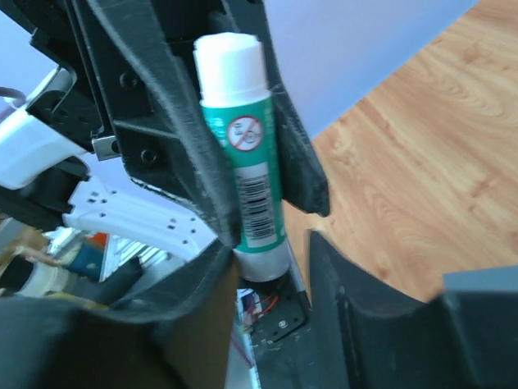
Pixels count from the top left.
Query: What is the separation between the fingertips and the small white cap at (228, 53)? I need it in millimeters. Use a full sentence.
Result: The gap from the gripper tips to the small white cap at (228, 53) is around 83 mm.
